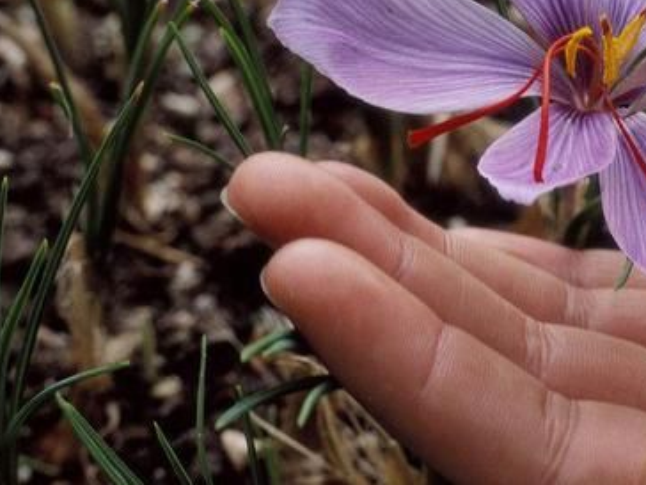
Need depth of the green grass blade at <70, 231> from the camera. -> 349mm
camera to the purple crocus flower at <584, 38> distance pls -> 375mm
